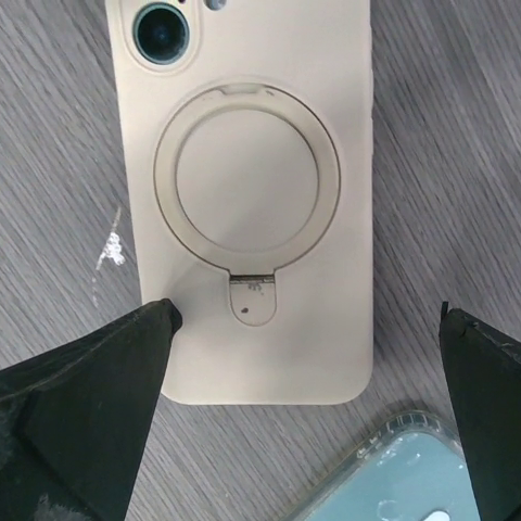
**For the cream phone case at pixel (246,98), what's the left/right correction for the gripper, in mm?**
16 mm left.

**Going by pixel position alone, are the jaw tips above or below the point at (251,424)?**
Above.

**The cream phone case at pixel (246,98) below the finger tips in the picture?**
No.

